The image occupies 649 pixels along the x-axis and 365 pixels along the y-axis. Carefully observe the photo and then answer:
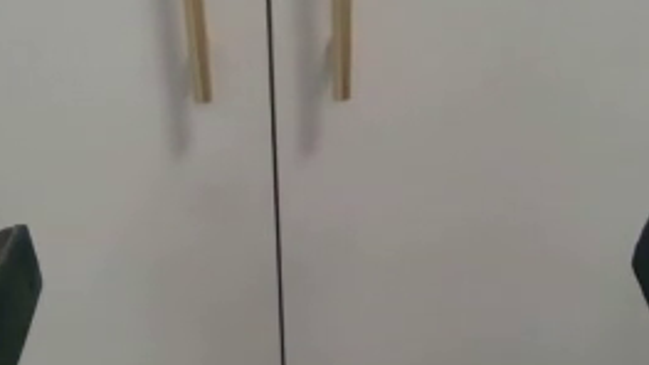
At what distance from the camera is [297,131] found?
50.2 centimetres

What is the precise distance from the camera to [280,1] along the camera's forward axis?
464mm

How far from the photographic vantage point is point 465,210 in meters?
0.535

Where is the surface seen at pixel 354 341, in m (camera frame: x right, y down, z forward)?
(0.021, 0.116, 0.581)

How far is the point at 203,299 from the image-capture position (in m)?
0.555

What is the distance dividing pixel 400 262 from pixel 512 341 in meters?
0.113

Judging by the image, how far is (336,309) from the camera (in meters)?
0.567

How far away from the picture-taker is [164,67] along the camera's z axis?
477 mm

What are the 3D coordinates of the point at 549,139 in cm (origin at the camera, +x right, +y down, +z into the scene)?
(13.8, -2.5, 51.5)

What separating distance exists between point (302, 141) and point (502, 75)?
12.5 centimetres

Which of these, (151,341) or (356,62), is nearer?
(356,62)

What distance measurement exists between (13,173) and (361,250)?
230 mm

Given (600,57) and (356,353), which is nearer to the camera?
(600,57)

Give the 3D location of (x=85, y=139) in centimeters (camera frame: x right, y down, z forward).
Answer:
(-14.7, -2.6, 49.4)

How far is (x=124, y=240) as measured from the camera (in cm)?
53.0

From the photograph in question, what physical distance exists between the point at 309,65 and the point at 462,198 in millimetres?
134

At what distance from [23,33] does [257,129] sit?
145mm

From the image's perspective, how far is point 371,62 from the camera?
1.589 feet

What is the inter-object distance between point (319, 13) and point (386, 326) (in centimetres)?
23.0

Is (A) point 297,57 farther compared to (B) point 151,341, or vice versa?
(B) point 151,341

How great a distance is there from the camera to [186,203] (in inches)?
20.46
